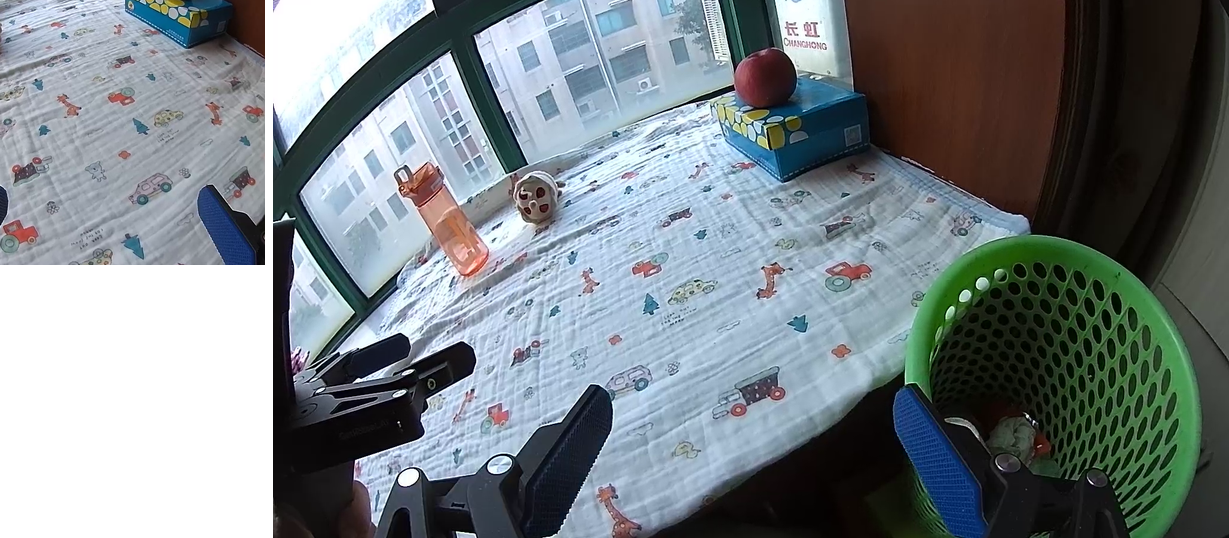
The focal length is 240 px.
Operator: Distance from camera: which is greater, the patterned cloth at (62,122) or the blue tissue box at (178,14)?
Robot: blue tissue box
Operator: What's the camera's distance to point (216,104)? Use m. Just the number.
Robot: 0.371
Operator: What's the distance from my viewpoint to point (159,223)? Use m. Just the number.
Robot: 0.244
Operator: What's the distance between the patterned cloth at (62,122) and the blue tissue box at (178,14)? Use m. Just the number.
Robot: 0.307
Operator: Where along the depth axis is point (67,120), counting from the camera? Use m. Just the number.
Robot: 0.323
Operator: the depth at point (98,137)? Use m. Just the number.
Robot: 0.311
